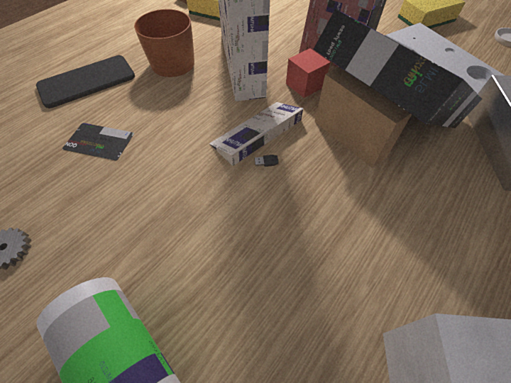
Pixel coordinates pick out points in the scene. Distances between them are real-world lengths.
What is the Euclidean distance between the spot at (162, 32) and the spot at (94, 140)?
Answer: About 232 mm
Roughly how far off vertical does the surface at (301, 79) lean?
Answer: About 0 degrees
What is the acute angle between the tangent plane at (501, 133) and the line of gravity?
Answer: About 0 degrees
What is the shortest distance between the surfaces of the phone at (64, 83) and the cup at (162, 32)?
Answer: About 30 mm
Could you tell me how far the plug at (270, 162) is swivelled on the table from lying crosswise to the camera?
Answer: About 7 degrees
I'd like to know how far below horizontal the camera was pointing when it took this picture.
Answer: About 57 degrees
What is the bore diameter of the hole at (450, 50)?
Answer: About 17 mm
